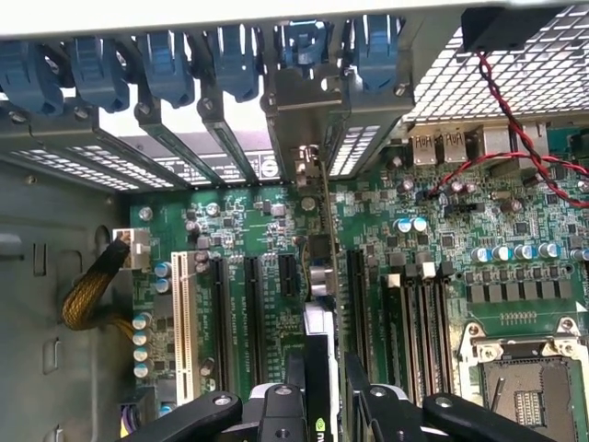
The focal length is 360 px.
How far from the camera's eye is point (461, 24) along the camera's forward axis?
9.8 centimetres

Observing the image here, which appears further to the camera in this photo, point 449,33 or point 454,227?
point 454,227

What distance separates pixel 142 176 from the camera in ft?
0.601

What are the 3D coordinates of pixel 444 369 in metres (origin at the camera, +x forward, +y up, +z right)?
(0.212, -0.085, 0.089)

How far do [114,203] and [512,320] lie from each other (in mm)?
249

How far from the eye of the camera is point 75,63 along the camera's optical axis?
0.100m

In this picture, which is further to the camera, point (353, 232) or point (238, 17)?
point (353, 232)

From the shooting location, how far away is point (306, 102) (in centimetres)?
11.2

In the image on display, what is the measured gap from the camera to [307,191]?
222 millimetres

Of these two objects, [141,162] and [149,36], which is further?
[141,162]

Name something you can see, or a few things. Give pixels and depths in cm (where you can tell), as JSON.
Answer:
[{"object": "motherboard", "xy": [258, 231], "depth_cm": 22.2}, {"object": "gpu", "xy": [318, 275]}]

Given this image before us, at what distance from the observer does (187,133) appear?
0.130 metres

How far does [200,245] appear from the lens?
220 mm

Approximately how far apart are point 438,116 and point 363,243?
0.082m

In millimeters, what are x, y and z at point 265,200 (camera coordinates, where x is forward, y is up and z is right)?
(223, 15, -17)

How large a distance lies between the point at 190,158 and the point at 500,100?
121 mm

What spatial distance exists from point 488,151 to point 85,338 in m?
0.234

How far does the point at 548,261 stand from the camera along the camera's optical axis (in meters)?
0.217
